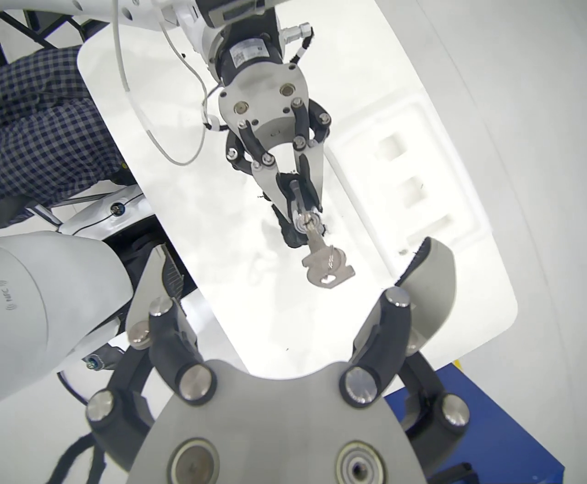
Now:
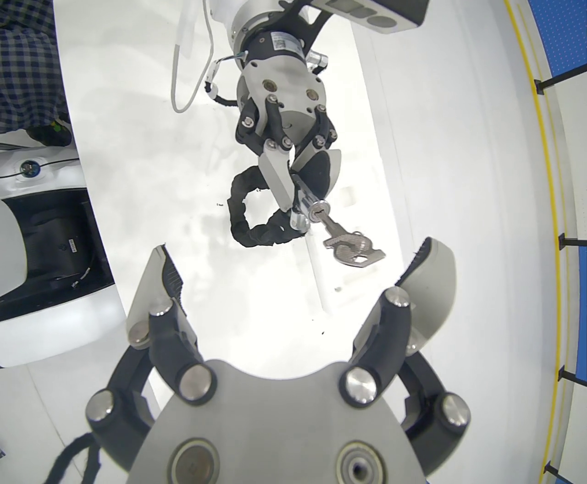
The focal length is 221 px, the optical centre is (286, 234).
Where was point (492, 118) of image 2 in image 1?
out of view
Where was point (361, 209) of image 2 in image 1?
[411, 157]
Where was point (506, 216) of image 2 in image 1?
out of view
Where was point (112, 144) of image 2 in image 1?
[161, 172]
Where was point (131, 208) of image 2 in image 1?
[191, 221]
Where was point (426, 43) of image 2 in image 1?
out of view
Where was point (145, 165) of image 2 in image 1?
[191, 180]
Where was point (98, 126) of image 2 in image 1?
[147, 160]
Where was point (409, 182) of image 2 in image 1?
[482, 103]
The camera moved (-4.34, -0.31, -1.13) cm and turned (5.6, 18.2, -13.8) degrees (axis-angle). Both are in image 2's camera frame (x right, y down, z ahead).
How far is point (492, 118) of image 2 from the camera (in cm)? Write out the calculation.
Match in image 1: out of view, so can't triangulate
Estimated depth ≈ 152.4 cm
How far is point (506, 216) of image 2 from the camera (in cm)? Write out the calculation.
Match in image 1: out of view, so can't triangulate
Estimated depth ≈ 158.3 cm
